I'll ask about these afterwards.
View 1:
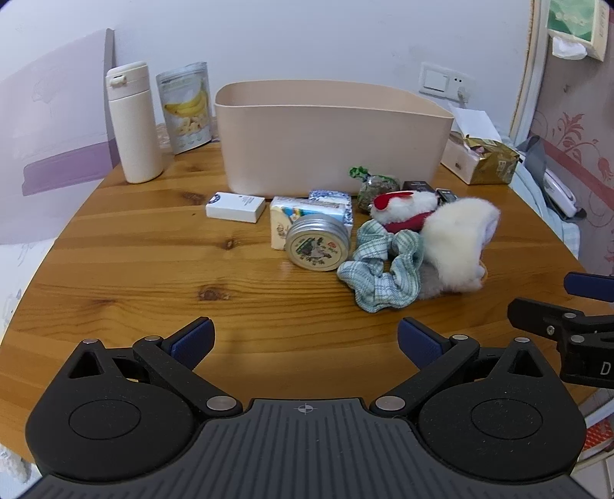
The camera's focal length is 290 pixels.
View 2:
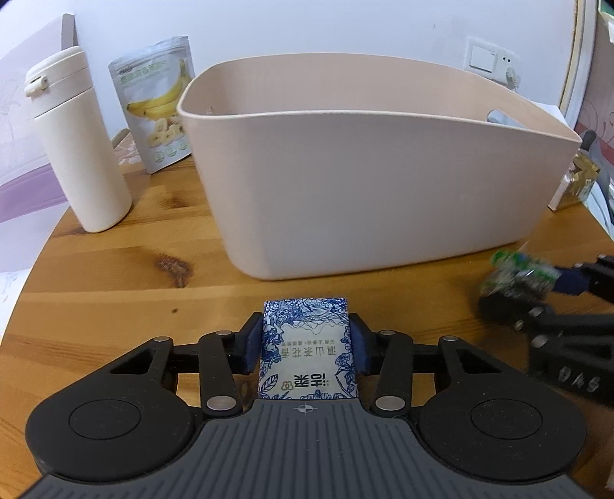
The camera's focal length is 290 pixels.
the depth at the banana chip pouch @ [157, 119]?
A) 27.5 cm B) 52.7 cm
A
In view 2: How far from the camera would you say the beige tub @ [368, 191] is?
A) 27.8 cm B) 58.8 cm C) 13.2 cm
C
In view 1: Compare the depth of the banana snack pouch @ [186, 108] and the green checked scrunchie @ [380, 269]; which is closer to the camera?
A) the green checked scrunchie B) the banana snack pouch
A
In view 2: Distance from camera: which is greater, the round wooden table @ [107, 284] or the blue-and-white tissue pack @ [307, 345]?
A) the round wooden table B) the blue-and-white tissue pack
A
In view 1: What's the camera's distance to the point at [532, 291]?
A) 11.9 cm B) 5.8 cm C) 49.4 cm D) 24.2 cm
D
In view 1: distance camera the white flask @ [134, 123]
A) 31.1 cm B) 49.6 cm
A
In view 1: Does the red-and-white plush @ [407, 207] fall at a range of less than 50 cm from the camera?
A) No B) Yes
B
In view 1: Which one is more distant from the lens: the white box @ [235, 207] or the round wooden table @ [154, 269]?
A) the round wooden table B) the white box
B
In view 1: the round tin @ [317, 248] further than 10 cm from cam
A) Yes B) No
A
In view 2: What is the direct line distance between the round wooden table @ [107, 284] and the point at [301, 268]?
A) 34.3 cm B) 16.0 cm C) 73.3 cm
B
